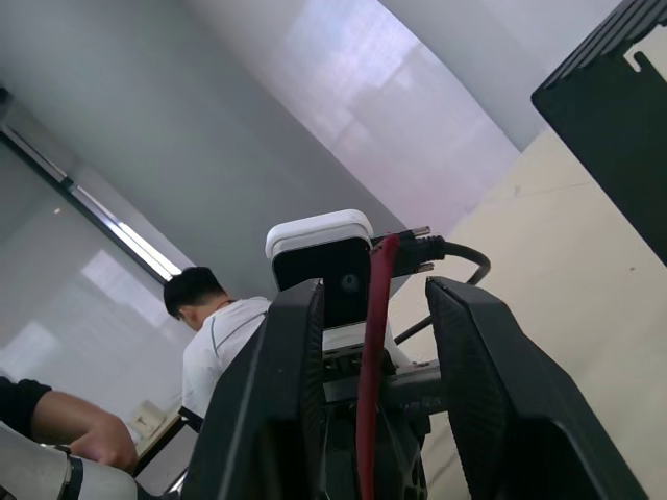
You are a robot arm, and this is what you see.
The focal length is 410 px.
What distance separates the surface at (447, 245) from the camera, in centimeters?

It's roughly 20.2 centimeters from the lens.

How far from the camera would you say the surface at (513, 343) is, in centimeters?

Around 6.7 centimeters.

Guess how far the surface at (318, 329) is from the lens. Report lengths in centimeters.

It's 8.4 centimeters away.

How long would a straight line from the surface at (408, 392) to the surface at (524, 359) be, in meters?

My estimate is 0.097 meters.

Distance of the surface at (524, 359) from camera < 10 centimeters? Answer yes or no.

yes

